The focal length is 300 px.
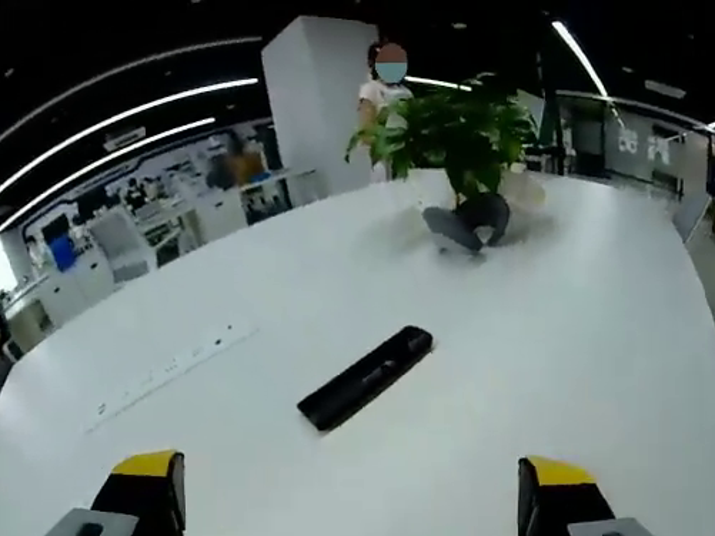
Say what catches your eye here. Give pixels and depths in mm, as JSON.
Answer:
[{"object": "black remote control", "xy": [367, 377], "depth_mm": 267}, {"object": "potted plant", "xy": [454, 134], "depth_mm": 489}, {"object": "white table", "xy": [597, 369], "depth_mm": 218}, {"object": "flush power-outlet strip", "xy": [169, 371], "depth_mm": 326}]

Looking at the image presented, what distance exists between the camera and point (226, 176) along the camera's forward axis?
2644 mm

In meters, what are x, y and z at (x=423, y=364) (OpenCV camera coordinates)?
(0.065, 0.094, 0.282)

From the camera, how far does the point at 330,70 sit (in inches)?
94.00

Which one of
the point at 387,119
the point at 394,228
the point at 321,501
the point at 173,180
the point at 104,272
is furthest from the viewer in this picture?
the point at 173,180

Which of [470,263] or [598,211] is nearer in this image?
[470,263]

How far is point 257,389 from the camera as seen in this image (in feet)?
0.924

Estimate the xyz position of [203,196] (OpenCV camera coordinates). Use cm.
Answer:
(-132.7, -66.2, 233.6)

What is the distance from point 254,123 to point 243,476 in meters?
4.968

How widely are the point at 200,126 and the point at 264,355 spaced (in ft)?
15.496

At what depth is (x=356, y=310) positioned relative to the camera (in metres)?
0.391

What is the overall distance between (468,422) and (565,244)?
1.448 feet

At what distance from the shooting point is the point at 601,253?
16.89 inches

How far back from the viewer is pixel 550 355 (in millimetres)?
254

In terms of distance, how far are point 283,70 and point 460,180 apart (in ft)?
9.672

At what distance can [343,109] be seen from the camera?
8.436ft

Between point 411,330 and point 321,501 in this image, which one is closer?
point 321,501

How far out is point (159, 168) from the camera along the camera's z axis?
3.594 meters
